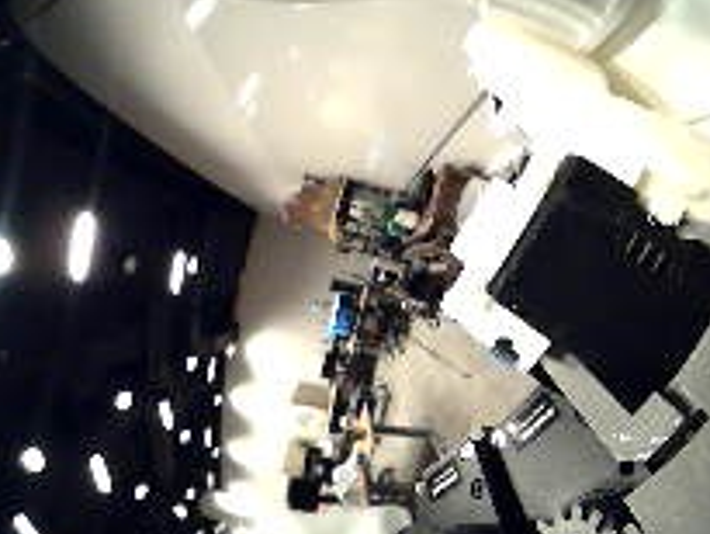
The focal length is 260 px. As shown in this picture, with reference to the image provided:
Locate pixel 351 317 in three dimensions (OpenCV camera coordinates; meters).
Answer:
(-0.086, 1.000, 5.229)

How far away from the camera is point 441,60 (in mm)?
761

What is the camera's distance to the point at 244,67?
1.15 metres

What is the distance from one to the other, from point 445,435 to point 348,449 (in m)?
3.25

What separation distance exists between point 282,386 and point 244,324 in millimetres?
1852

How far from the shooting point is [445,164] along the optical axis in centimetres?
139.0

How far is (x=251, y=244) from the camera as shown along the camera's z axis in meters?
7.08

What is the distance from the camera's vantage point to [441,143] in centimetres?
132.1

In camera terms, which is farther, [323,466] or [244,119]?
[323,466]

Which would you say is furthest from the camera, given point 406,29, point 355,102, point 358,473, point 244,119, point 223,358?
point 223,358

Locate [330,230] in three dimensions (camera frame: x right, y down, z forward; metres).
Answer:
(-0.234, -0.339, 2.484)

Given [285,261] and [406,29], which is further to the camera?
[285,261]

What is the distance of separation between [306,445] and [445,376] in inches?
188.84

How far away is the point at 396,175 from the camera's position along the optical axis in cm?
198.3

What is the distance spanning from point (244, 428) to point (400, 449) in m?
5.02

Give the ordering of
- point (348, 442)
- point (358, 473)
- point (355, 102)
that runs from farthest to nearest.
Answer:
point (348, 442) > point (358, 473) > point (355, 102)

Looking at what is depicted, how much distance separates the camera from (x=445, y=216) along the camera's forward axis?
140.2cm

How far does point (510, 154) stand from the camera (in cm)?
114.3

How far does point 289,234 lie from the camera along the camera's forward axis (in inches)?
275.12

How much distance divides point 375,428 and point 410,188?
2.26 metres

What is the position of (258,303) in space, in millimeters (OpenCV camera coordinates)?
(-2534, 935, 6757)

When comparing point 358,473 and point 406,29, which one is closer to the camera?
point 406,29

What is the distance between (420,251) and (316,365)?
5.37 metres
